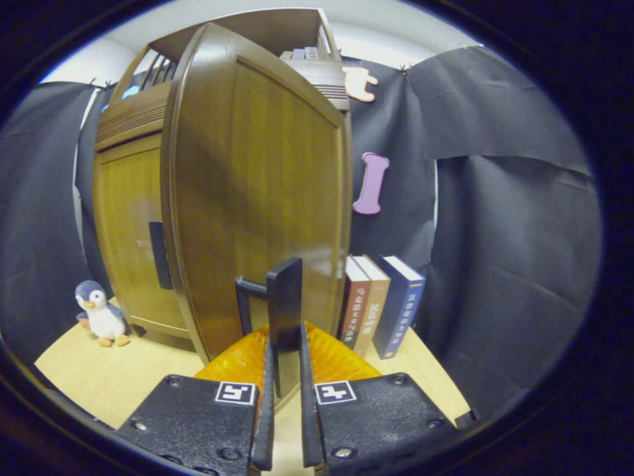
Query: Guess how far pixel [378, 218] is from the lens.
Result: 92.9 centimeters.
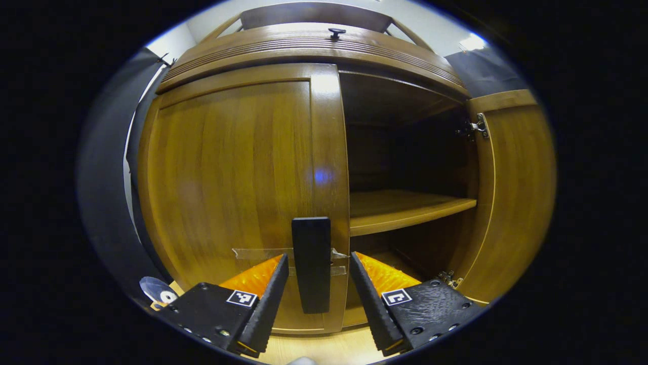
Query: Guess how far the dark vertical handle at [311, 263] is from the lens.
Result: 11.9 centimeters.
